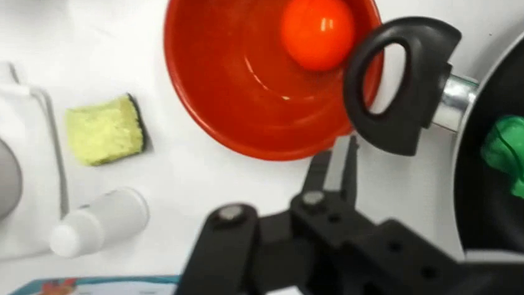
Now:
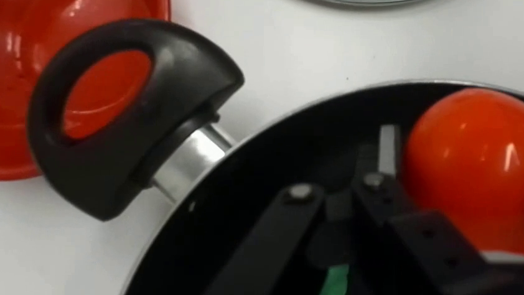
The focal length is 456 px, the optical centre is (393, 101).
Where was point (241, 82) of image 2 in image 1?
[460, 38]
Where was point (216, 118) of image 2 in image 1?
[451, 67]
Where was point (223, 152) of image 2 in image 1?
[473, 88]
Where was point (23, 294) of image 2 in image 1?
hidden
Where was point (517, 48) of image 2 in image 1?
out of view
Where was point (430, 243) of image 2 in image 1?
on the gripper
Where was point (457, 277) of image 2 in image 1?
on the gripper
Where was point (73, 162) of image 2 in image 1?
[383, 126]
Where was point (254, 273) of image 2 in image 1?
on the gripper
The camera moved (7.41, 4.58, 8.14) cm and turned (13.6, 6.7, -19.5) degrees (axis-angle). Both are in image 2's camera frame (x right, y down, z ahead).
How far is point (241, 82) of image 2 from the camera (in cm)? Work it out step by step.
Match in image 1: (460, 38)
Lens distortion: small
Corrected for the turn = (460, 38) rotated by (-13.6, -6.7, 19.5) degrees = (406, 162)
Shift in x = 406 - 241 = 165 px
Pixels from centre = 406 - 393 = 13 px
Depth = (focal length × move right - pixels from centre × move ahead) / shift = (456 × 7.41 - 13 × 8.14) / 165 = (3378.96 - 105.82) / 165 = 3273.14 / 165 = 19.8 cm
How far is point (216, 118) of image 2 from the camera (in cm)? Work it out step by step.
Match in image 1: (451, 67)
Lens distortion: small
Corrected for the turn = (451, 67) rotated by (-13.6, -6.7, 19.5) degrees = (388, 186)
Shift in x = 388 - 216 = 172 px
Pixels from centre = 388 - 393 = -5 px
Depth = (focal length × move right - pixels from centre × move ahead) / shift = (456 × 7.41 - (-5) × 8.14) / 172 = (3378.96 - (-40.7)) / 172 = 3419.66 / 172 = 19.9 cm
